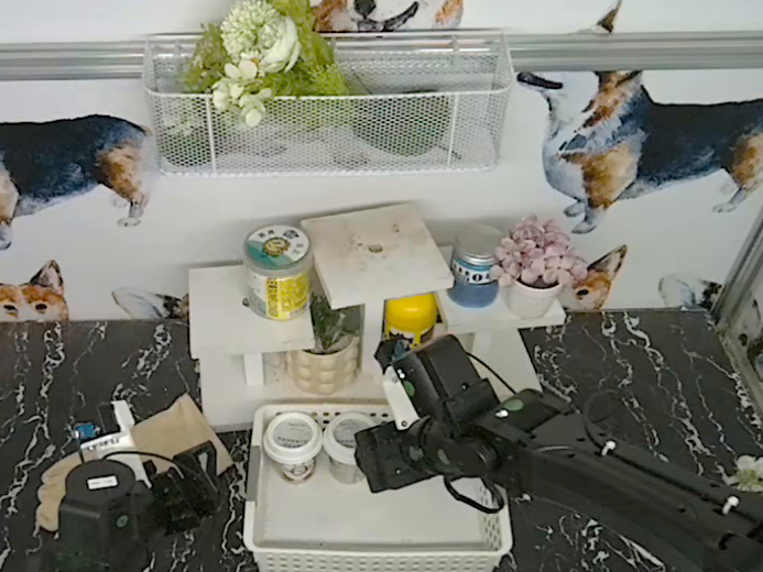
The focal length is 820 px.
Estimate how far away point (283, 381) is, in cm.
114.2
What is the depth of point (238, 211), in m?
1.117
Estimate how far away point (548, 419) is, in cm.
65.7
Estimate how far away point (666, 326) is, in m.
1.239
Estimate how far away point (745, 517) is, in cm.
52.4
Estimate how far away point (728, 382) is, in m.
1.164
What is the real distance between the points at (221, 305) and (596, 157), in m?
0.529
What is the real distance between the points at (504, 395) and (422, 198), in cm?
48.1
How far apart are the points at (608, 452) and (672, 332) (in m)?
0.722
